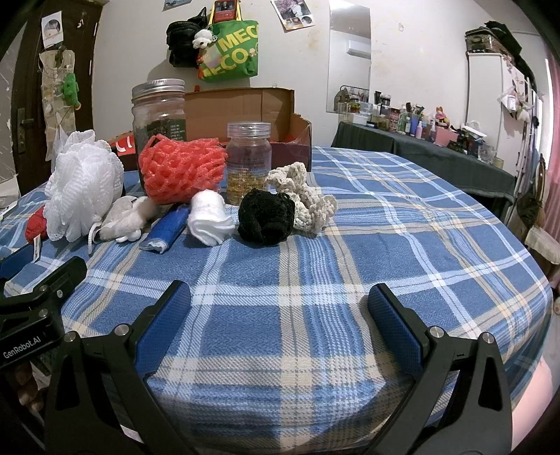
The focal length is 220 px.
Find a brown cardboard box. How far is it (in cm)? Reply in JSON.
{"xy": [210, 109], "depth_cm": 46.7}
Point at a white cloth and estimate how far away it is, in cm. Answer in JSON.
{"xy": [209, 223], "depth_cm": 14.0}
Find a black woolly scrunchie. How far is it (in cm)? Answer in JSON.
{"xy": [267, 215], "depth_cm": 14.4}
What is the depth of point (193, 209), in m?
0.15
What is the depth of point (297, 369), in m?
0.07
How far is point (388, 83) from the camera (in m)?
1.11
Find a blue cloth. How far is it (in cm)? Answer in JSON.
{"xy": [279, 359], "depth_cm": 7.8}
